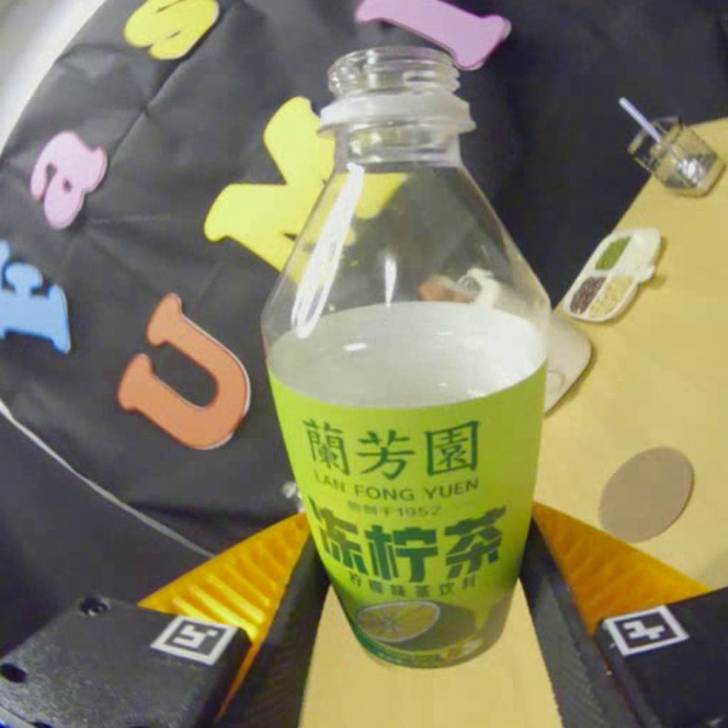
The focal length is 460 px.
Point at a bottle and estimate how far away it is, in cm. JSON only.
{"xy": [406, 308], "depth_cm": 8.2}
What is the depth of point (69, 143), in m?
0.699
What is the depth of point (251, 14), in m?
0.666
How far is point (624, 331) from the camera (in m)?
0.550
